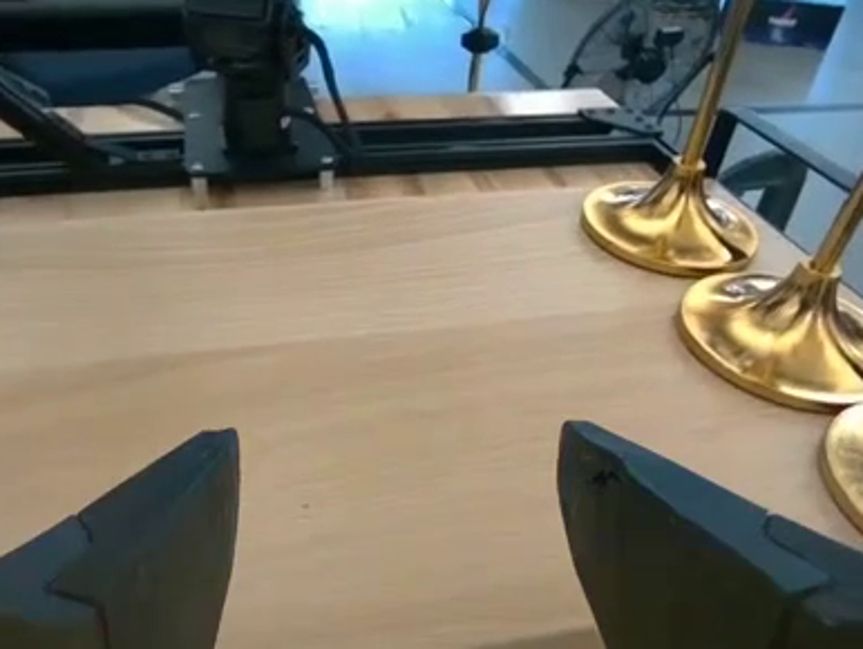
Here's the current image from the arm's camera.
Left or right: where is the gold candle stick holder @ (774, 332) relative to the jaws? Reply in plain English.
Right, judging by the image.
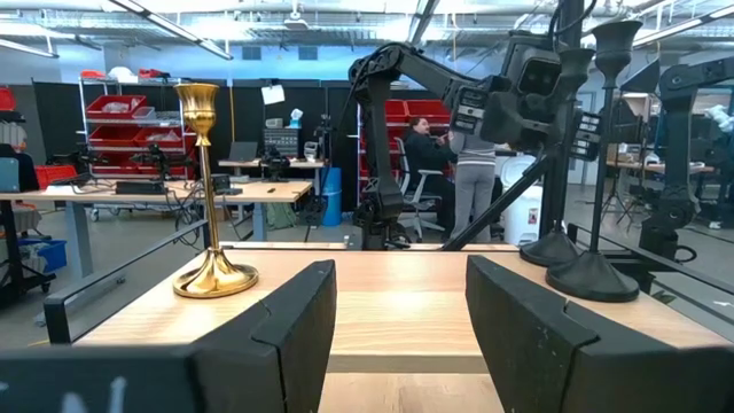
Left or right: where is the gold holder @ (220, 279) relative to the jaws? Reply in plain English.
Left, judging by the image.
